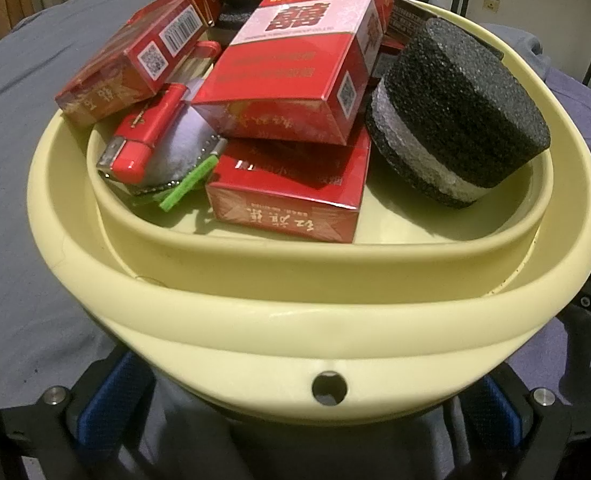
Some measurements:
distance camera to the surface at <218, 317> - 0.08 meters
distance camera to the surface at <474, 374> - 0.07 meters
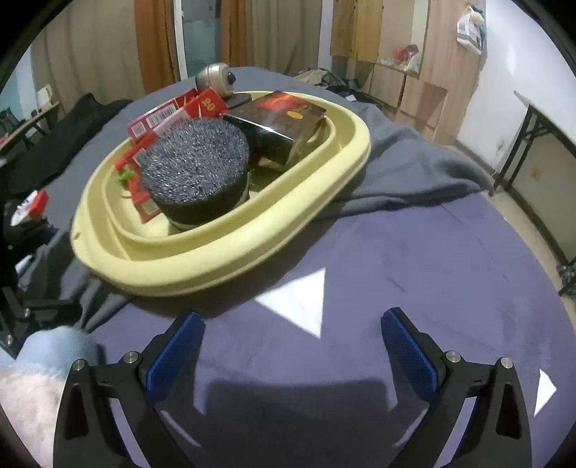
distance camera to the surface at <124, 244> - 0.13 meters
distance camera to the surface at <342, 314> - 0.13 meters
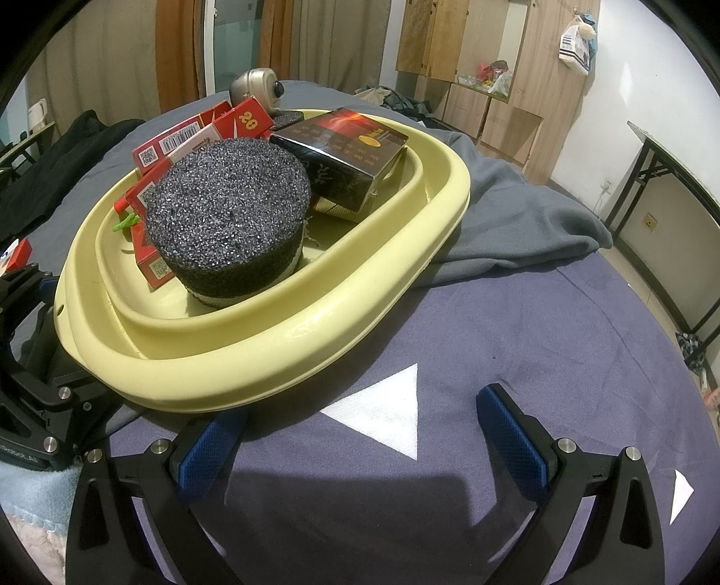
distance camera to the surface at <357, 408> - 0.11 meters
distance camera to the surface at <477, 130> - 1.41 meters
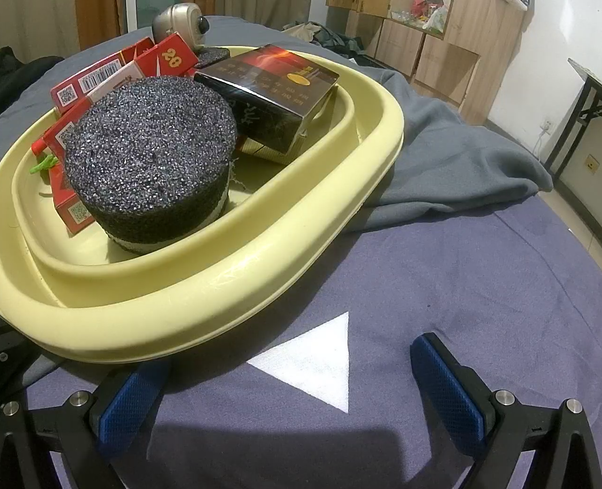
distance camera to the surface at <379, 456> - 0.09 meters
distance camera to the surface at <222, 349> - 0.11 meters
